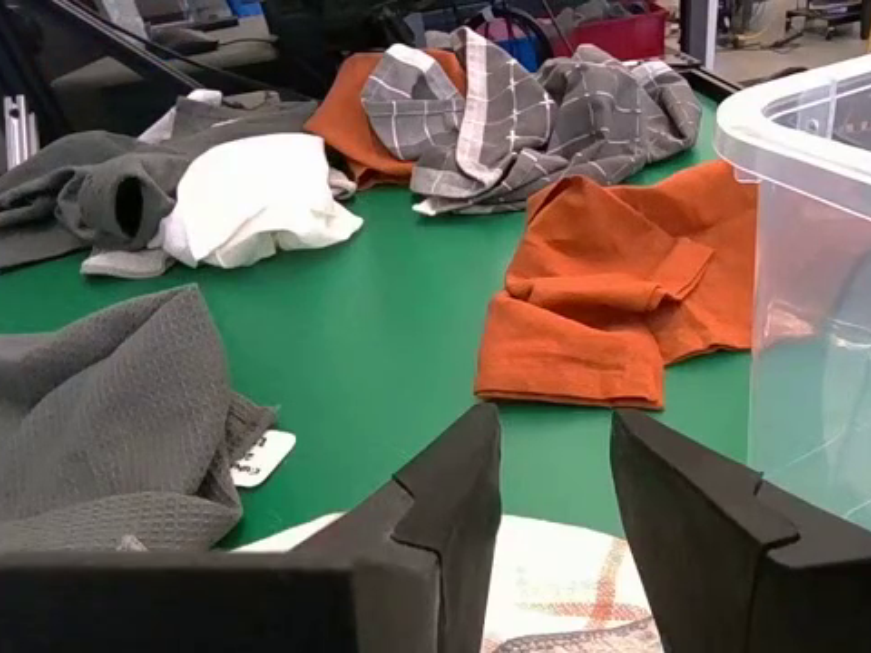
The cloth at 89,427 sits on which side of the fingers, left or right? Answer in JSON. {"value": "left"}
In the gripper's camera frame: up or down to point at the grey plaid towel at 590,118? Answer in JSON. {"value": "up"}
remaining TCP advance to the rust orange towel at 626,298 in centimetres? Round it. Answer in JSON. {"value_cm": 22}
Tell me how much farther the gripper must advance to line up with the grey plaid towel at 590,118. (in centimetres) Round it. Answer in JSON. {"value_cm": 42}
